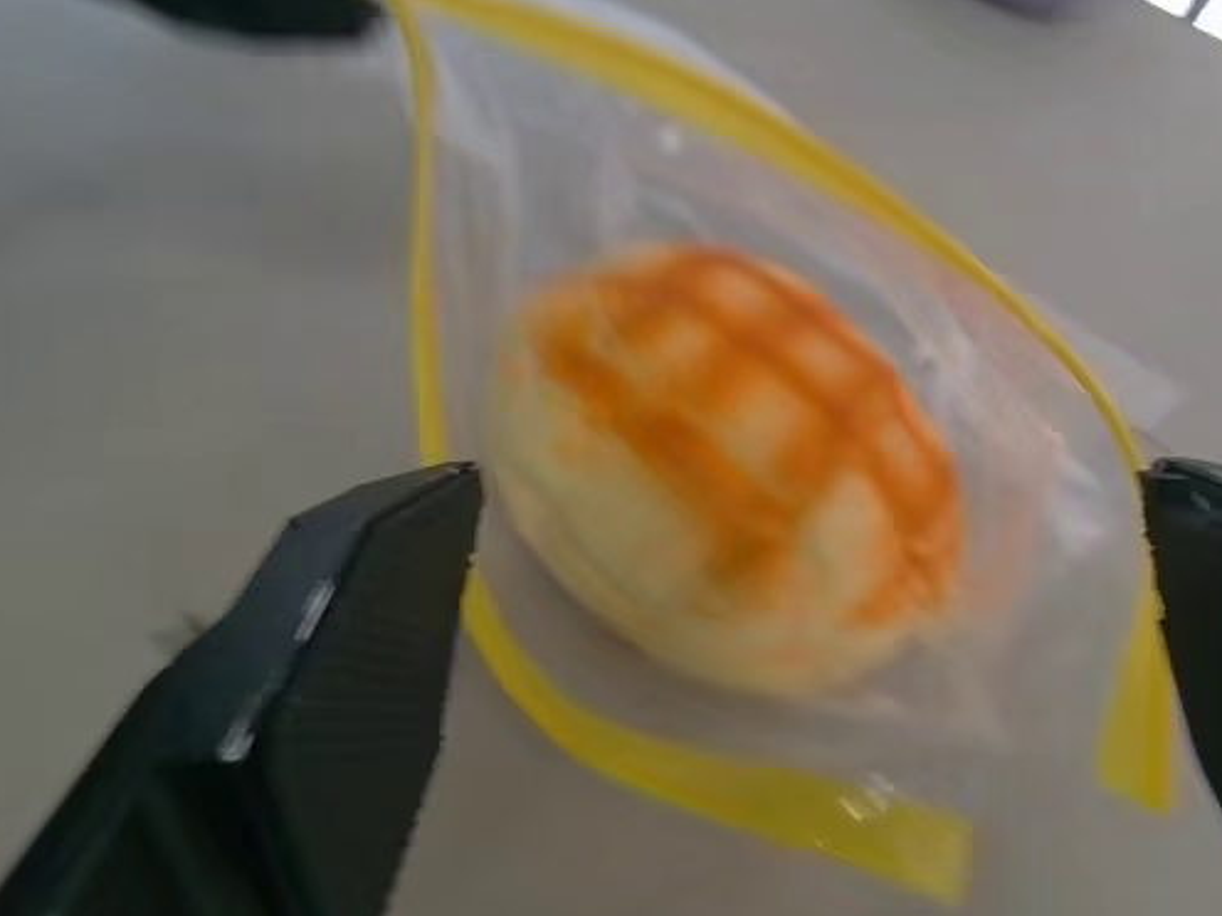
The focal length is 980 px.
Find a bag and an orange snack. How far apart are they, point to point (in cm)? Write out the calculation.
Bag: at (815, 561), depth ≈ 14.4 cm
Orange snack: at (722, 467), depth ≈ 14.4 cm
Difference across the image ≈ 2.0 cm
Depth difference = 14.4 - 14.4 = 0.0 cm
Total distance = sqrt(difference across the image^2 + depth difference^2) = sqrt(2.0^2 + 0.0^2) = 2.0 cm
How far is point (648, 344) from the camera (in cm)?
15.2
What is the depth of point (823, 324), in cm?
16.2
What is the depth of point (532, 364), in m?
0.155
